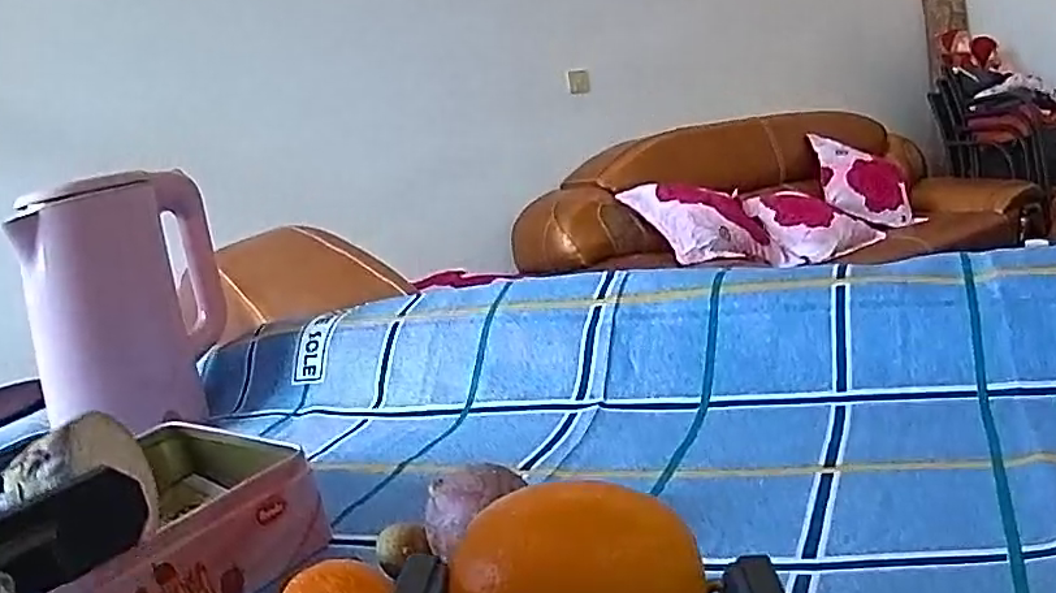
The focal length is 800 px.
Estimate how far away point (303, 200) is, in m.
2.387
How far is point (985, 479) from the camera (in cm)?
31.3
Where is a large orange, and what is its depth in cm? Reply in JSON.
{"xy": [575, 585], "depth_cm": 10.7}
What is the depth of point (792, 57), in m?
3.425
